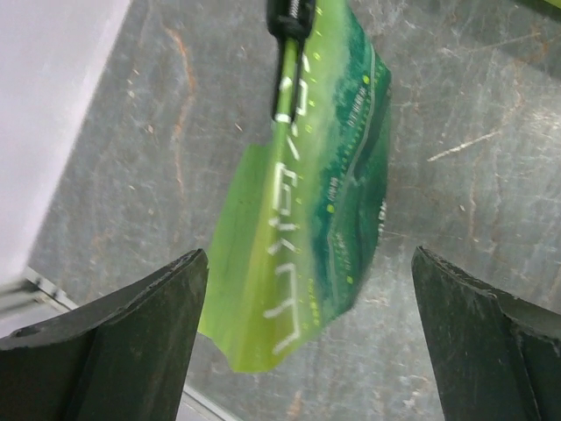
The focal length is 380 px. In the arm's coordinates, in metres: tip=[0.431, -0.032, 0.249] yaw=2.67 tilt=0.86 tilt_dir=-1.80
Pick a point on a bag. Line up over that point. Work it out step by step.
Bag: at (299, 227)
Where the gripper would land: (363, 225)
Error right in the image ≈ -0.024 m
Error up in the image ≈ 0.006 m
Image right, in the arm's axes = (cos(yaw), sin(yaw)) = (cos(2.67), sin(2.67)) = (-0.891, 0.454)
Image up, in the arm's axes = (-sin(yaw), cos(yaw)) = (-0.454, -0.891)
Move = error right × image right + error up × image up = -0.024 × (-0.891, 0.454) + 0.006 × (-0.454, -0.891) = (0.019, -0.016) m
New position = tip + move = (0.431, -0.032) + (0.019, -0.016) = (0.450, -0.048) m
Length of the move = √(0.019² + (-0.016)²) = 0.025 m
Lined up before the move (within 0.02 m)? 0.025 ≥ 0.02, so no
